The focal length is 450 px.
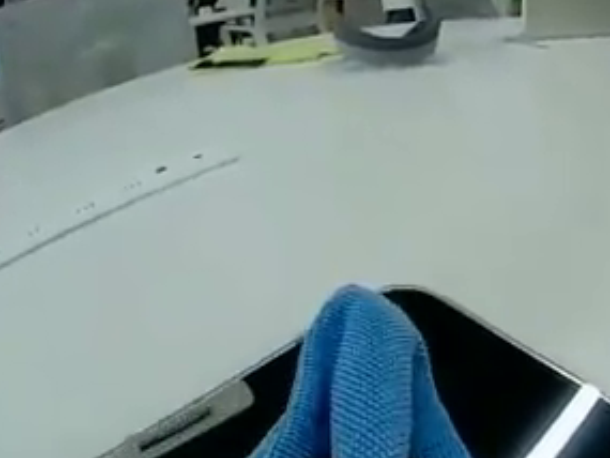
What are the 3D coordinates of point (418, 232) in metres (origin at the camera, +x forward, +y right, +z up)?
(0.243, 0.062, -0.001)

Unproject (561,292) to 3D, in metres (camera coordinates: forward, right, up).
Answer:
(0.186, 0.120, -0.028)

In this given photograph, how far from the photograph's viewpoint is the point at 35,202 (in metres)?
0.37

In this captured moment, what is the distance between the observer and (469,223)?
0.24m

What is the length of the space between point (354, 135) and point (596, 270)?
0.24 metres

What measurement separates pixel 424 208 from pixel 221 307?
13.3 cm

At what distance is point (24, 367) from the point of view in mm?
187

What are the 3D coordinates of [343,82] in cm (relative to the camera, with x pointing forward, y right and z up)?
(56.6, 4.7, 19.2)

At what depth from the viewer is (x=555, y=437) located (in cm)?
12.0

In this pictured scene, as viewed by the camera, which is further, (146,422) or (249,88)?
(249,88)

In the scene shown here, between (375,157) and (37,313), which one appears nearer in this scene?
(37,313)

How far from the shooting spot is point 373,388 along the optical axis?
109 mm

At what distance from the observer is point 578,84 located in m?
0.52

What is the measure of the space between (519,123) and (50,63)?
35.61 inches

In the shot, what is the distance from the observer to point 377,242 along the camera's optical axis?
0.24 metres

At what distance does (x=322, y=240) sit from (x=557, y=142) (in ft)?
0.79

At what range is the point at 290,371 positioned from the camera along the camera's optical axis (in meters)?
0.16

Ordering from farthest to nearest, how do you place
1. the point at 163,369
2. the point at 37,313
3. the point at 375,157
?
1. the point at 375,157
2. the point at 37,313
3. the point at 163,369

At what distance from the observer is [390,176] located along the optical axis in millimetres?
306

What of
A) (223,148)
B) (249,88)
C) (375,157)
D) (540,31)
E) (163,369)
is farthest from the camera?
(540,31)

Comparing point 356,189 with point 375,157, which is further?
point 375,157

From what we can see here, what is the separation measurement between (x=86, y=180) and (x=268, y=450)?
34.9 cm

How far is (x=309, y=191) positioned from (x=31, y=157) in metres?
0.42
